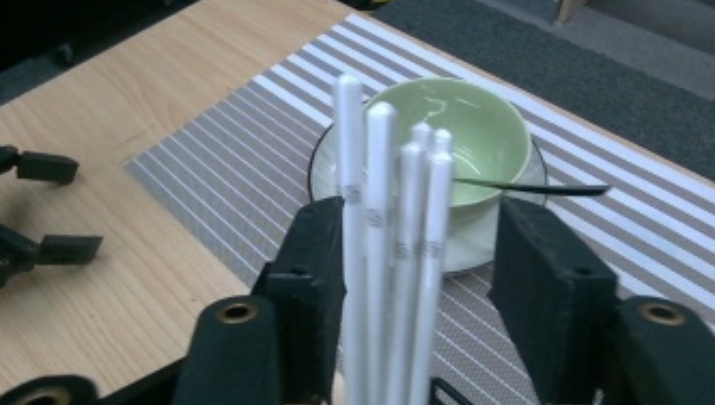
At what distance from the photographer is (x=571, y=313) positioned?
70 millimetres

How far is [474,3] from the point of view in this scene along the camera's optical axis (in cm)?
155.6

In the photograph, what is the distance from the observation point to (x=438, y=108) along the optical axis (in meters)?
0.36

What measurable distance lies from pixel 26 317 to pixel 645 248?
1.489ft

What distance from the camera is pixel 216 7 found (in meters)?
0.57

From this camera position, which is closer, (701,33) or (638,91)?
(638,91)

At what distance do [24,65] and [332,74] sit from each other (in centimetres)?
144.9

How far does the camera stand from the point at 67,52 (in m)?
1.48

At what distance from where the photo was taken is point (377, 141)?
0.13 meters

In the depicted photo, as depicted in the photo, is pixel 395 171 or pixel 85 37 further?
pixel 85 37

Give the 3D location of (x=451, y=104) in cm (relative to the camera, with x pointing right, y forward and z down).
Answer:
(7.3, 36.0, -7.6)

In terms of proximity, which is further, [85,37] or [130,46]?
[85,37]

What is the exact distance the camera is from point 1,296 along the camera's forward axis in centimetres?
35.8

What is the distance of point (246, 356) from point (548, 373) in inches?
1.92

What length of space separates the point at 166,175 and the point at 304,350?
379mm

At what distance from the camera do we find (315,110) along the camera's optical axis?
44.9 centimetres

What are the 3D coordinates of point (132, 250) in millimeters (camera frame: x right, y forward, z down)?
(-176, 372, 38)

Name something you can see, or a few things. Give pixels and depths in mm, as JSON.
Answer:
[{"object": "chopsticks", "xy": [393, 259], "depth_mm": 145}]
